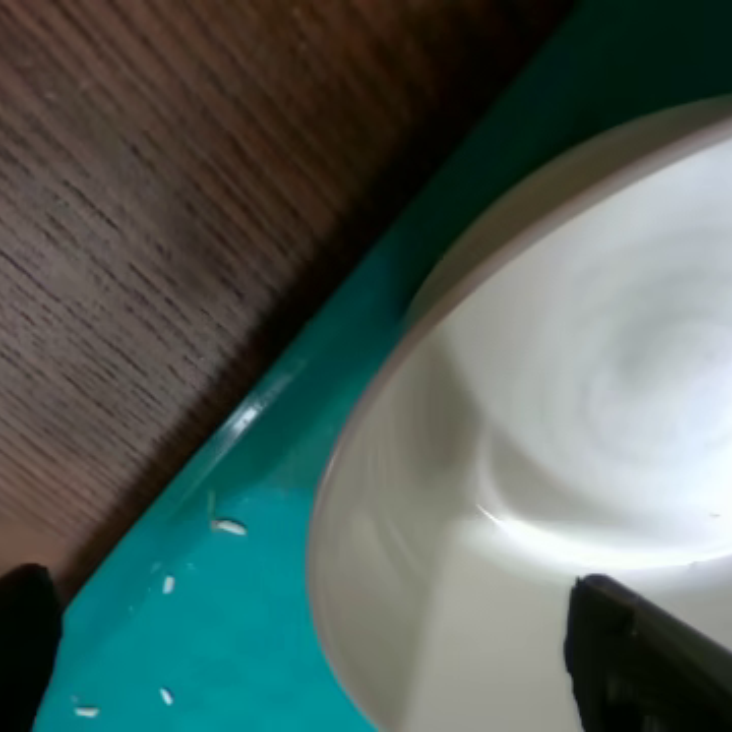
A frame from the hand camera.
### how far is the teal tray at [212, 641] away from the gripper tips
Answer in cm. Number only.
8.1

